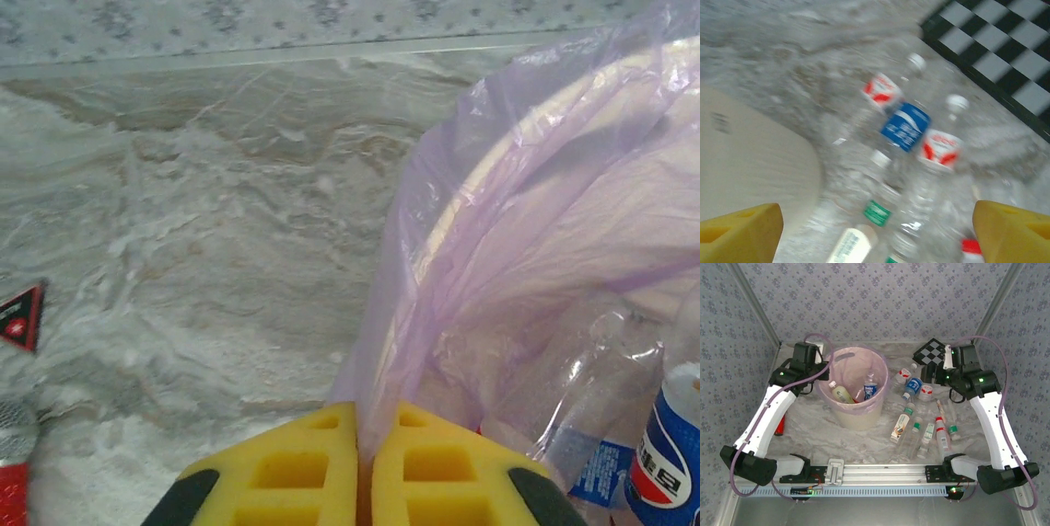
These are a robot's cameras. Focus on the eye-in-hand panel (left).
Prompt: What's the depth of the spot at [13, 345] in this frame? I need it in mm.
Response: around 366 mm

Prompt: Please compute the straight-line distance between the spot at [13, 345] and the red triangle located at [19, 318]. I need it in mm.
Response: around 24 mm

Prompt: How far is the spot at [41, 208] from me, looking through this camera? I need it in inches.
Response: around 16 in

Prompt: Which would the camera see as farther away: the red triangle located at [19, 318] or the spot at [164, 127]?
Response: the spot at [164, 127]

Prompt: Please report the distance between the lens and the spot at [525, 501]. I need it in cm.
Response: around 5 cm

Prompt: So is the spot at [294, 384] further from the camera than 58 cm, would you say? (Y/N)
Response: N

